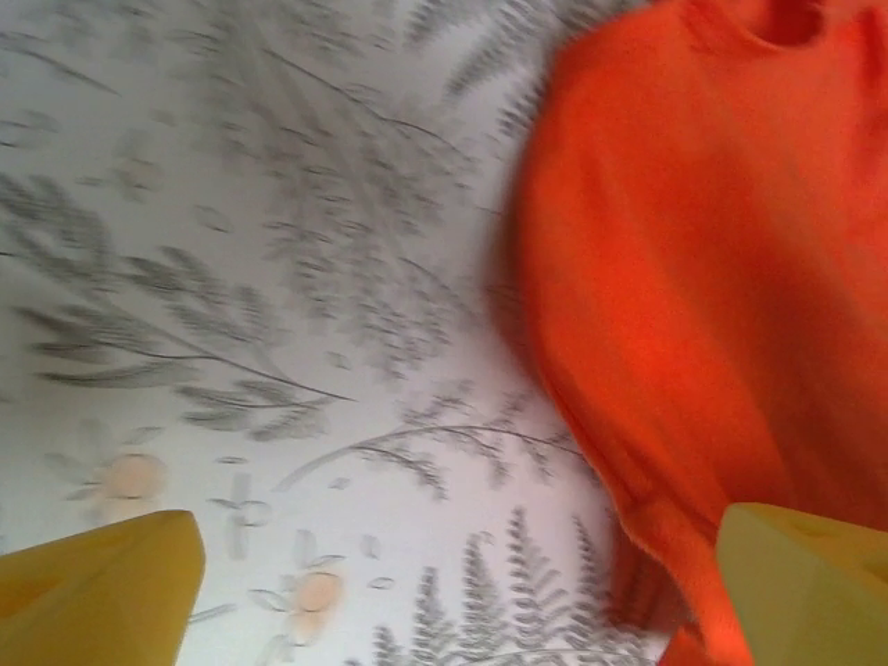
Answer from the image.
How should the jaws travel relative to themselves to get to the orange cloth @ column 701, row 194? (in cm)

Right: 9.9 centimetres / up: 2.8 centimetres / forward: 14.9 centimetres

